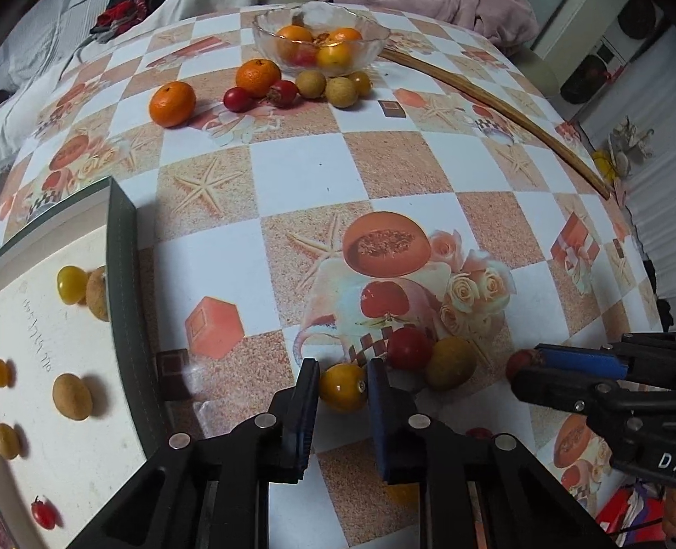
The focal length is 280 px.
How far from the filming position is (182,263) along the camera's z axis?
13.8 centimetres

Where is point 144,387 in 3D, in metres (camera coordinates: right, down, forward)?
(-0.088, 0.049, 0.099)

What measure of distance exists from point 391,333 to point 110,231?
0.500 ft

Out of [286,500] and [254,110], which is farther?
[254,110]

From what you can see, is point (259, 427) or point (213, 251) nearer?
point (259, 427)

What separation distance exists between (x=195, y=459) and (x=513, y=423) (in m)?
0.169

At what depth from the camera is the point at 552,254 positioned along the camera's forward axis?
18.2 centimetres

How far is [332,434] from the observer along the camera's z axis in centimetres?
11.9

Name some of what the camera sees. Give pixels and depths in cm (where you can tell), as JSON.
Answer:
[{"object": "curved wooden stick", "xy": [506, 111], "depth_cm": 23.9}, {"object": "glass bowl", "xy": [272, 40]}, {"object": "yellow-brown round fruit", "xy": [451, 362], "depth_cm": 12.0}, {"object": "red cherry tomato", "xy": [408, 348], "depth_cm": 12.3}, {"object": "yellow cherry tomato", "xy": [343, 386], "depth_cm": 10.6}, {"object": "white tray", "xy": [33, 421]}]

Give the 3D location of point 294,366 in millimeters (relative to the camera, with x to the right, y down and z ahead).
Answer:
(-21, 44, 129)

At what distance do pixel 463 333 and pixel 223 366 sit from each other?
129 mm

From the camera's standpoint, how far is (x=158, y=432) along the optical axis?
93 mm

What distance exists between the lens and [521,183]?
0.205 metres

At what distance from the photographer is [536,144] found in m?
0.240

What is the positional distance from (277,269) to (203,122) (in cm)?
14.0

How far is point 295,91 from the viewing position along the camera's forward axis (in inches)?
7.18

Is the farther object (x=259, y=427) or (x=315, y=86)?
(x=315, y=86)

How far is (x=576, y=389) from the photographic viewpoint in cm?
7.9
